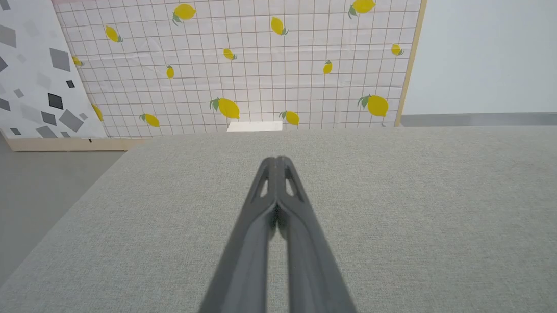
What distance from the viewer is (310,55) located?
863mm

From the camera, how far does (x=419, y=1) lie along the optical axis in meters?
0.768

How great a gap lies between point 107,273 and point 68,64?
0.994 meters

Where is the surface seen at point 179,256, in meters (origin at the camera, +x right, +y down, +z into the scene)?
(-0.105, 0.107, 0.263)

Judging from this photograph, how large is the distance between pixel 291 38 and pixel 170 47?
42.8 centimetres

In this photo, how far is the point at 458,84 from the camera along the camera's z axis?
3.617 feet

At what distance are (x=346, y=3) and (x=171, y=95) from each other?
0.703m

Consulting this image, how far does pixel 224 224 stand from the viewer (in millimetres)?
294

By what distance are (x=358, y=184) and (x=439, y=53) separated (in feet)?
3.305

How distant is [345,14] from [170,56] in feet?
2.024

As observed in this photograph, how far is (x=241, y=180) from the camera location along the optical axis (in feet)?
1.169

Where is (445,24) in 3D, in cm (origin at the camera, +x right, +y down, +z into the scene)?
(66.1, -52.4, 96.9)

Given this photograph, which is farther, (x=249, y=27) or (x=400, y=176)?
(x=249, y=27)

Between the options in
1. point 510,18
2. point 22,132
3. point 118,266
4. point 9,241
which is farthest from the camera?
point 22,132

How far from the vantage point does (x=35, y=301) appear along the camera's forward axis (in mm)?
232

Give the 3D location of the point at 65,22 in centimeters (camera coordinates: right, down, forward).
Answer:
(-74.4, -46.8, 78.8)

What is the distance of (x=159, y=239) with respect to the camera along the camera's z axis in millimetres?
282

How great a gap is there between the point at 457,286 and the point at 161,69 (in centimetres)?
99.2

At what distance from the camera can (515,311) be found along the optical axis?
21.2 centimetres

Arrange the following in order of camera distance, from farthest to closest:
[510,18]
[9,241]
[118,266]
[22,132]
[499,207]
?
[22,132]
[510,18]
[9,241]
[499,207]
[118,266]

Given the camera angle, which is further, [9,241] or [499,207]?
[9,241]

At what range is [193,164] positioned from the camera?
40.0cm

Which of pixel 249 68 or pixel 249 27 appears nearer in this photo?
pixel 249 27
